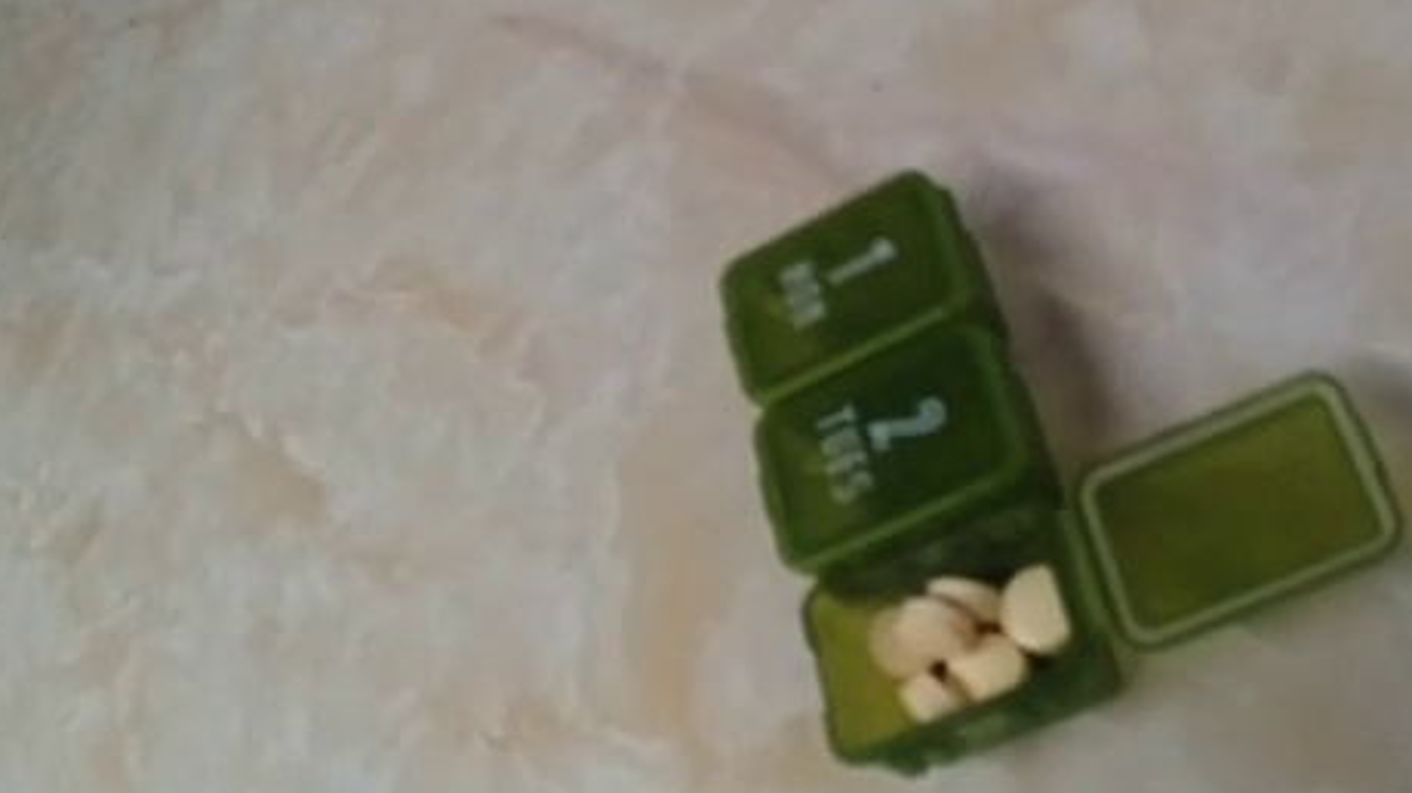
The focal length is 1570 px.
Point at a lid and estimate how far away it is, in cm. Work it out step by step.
Pixel: (1262, 499)
Endpoints: (1099, 568), (1374, 452)
Apparent span = √((1374 - 1099)² + (568 - 452)²) = 298 px
Actual span ≈ 4.0 cm
Distance = focal length · actual span / apparent span = 1570 · 4.0 / 298 = 21.1 cm
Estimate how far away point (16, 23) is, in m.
0.484
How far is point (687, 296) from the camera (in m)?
0.291
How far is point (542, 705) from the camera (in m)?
0.260
